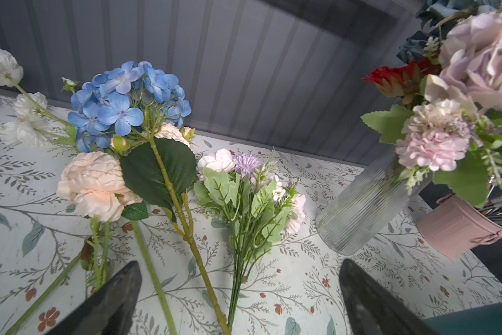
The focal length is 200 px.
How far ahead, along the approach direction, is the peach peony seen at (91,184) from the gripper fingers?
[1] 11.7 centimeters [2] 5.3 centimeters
1

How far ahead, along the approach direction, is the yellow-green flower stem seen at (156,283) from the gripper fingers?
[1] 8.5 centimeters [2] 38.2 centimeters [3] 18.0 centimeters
1

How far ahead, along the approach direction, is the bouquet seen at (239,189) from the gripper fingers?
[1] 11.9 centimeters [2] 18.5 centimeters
2

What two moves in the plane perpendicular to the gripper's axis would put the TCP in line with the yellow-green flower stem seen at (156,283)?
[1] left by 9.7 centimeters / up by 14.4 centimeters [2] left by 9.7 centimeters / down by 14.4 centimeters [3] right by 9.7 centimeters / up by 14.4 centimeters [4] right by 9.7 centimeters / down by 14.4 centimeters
2

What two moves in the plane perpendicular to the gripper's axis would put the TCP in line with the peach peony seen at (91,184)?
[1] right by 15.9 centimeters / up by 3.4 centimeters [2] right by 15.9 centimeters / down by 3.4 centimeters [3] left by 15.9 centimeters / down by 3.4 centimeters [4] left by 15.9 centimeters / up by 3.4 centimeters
3

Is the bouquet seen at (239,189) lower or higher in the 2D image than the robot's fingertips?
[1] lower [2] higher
2

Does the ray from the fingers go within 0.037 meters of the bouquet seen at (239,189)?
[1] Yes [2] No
2

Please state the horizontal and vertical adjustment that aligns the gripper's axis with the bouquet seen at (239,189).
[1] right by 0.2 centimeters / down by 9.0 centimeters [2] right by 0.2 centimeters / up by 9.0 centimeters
1

